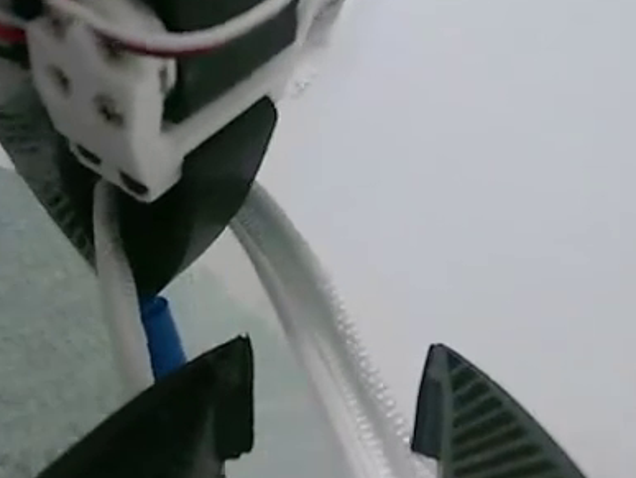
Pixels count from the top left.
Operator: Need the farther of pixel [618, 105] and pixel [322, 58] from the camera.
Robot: pixel [322, 58]
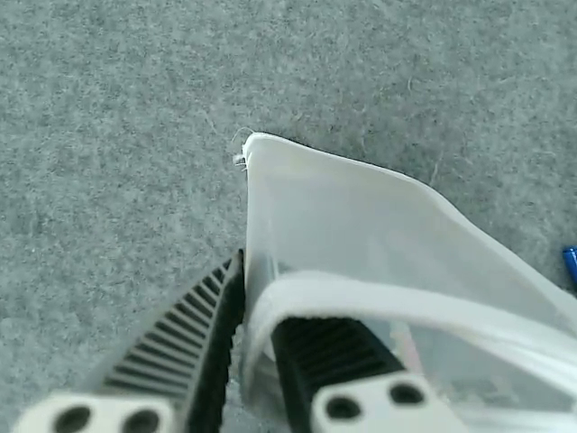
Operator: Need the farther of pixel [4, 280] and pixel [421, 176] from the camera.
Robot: pixel [421, 176]
